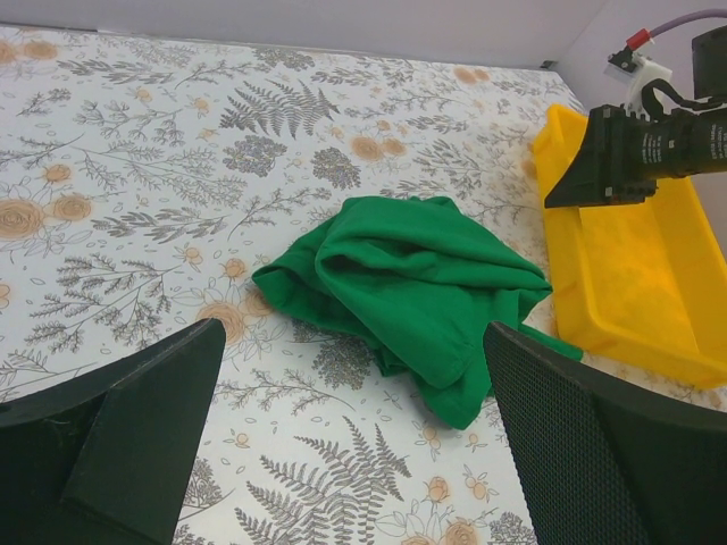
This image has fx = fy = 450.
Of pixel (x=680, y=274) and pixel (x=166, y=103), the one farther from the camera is pixel (x=680, y=274).
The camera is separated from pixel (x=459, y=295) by 15.3 in.
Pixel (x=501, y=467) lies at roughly 15.1 in from the camera.
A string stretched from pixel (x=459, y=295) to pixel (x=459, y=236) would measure 2.1 in.
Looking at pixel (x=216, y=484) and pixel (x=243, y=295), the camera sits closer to pixel (x=216, y=484).
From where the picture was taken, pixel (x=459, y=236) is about 15.6 in away.
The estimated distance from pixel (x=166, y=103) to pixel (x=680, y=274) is 27.3 in.
